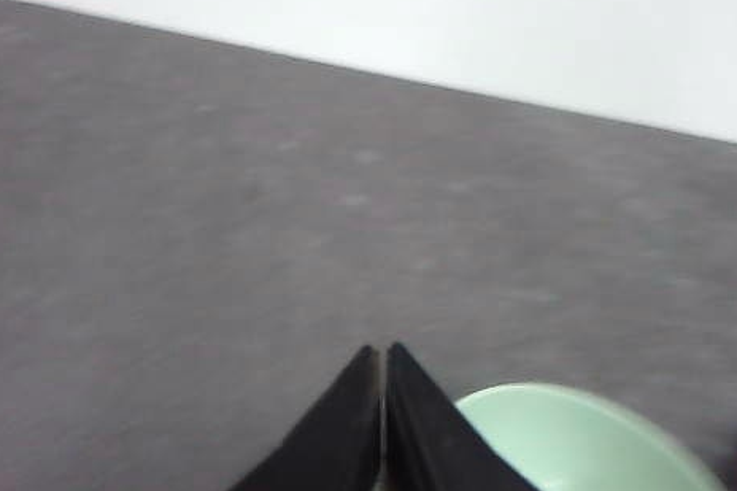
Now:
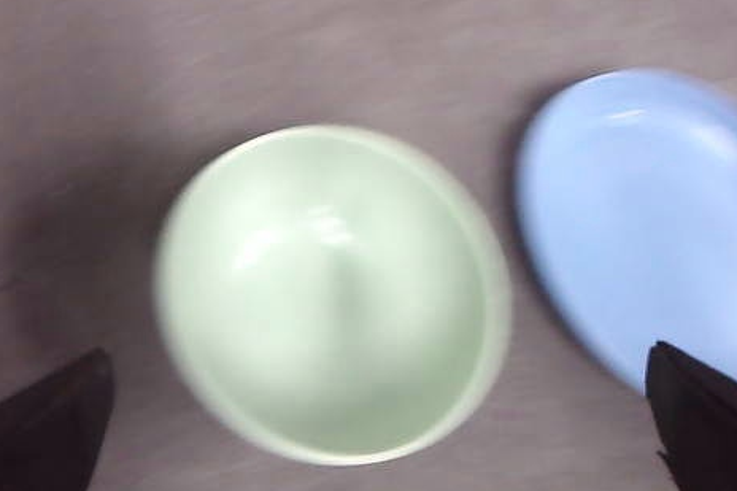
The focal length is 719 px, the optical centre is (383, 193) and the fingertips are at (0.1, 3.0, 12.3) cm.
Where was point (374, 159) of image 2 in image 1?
[614, 428]
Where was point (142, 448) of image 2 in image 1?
out of view
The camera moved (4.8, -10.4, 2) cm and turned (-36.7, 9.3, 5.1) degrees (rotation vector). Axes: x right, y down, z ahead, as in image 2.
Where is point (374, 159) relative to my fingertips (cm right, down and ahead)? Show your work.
Same point in image 1: (614, 428)
Lens distortion: small
With the camera's turn undone = (614, 428) rotated by (36.7, -9.3, -5.1) degrees = (487, -66)
Parallax in y = -66 - 159 = -225 px
Pixels from centre = -66 - 193 = -259 px
Depth = (focal length · move down - pixels from centre · move ahead) / parallax = (719 · (-10.4) - (-259) · 2) / (-225) = (-7477.6 - (-518)) / (-225) = -6959.6 / (-225) = 30.9 cm
Right of the camera = (x - centre x) · depth / focal length = (374 - 383) · 30.9 / 719 = -0.4 cm
Down from the camera = (y - centre y) · depth / focal length = (159 - 193) · 30.9 / 719 = -1.5 cm
Offset = (right, down, depth) - fingertips = (-0.4, -1.5, 30.9) - (0.1, 3.0, 12.3) = (-0.5, -4.5, 18.6) cm
Would closing now pinch that exact spot? no
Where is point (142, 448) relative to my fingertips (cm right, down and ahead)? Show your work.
Same point in image 1: out of view, so can't triangulate
Depth by eye ≈ 28.6 cm
Right of the camera = (x - centre x) · depth / focal length = (142 - 383) · 28.6 / 719 = -9.6 cm
Down from the camera = (y - centre y) · depth / focal length = (448 - 193) · 28.6 / 719 = 10.1 cm
Offset = (right, down, depth) - fingertips = (-9.6, 10.1, 28.6) - (0.1, 3.0, 12.3) = (-9.7, 7.1, 16.3) cm
Would closing now pinch that exact spot? no
